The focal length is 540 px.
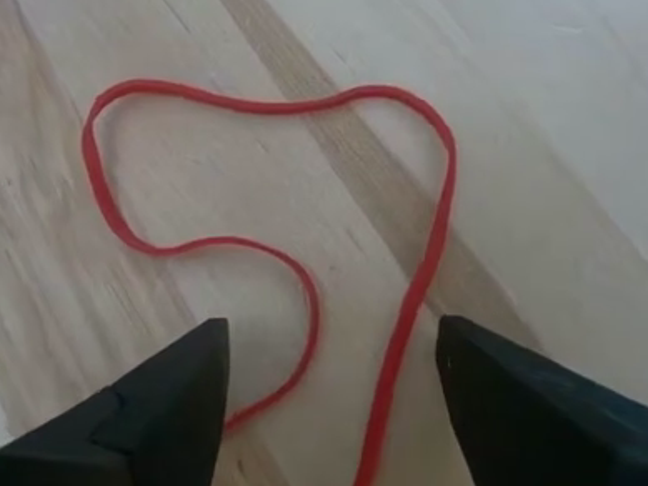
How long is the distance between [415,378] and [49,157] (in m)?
0.097

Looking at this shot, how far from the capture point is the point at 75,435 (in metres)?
0.059

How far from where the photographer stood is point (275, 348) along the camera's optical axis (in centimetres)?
11.3

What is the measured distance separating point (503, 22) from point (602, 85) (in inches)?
1.03

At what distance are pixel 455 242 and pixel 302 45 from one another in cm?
5.8

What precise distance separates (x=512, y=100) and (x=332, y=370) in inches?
2.81

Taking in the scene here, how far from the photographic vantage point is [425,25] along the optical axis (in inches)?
5.01

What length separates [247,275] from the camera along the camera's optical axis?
11.6 centimetres

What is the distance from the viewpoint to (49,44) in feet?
0.425

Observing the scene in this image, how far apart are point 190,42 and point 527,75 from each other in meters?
0.079

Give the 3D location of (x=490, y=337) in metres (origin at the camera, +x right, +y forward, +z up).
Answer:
(0.029, 0.097, -0.017)

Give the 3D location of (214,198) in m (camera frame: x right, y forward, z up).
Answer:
(-0.025, 0.120, 0.010)

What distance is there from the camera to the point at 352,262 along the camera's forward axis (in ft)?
0.381

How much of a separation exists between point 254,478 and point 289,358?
0.97 inches

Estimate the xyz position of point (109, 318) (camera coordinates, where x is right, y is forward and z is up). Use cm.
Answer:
(-4.7, 11.5, -1.7)

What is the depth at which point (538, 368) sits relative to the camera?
0.270ft

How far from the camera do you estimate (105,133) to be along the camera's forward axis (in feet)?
0.407

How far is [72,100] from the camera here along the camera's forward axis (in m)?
0.126
